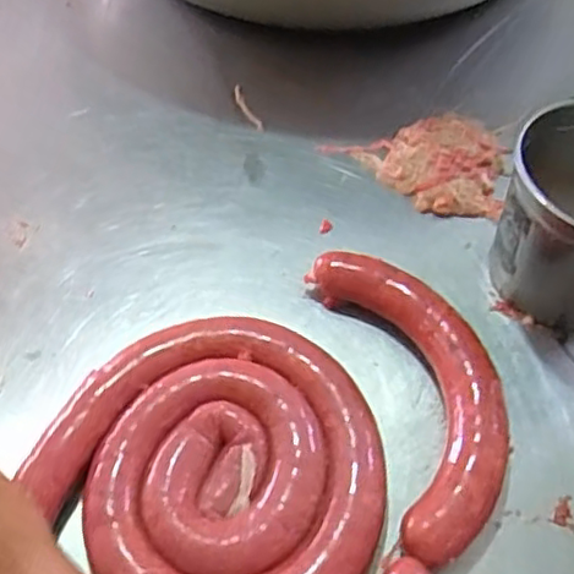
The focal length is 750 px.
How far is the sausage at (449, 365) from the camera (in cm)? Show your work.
Edge pixels: (337, 250), (448, 564)
Real size ≈ 24.3 cm
Size in the image = √((448 − 337)² + (564 − 250)²) = 333 px
Distance from the camera = focal length × real size ÷ size in the image = 750 × 24.3 ÷ 333 = 54.7 cm
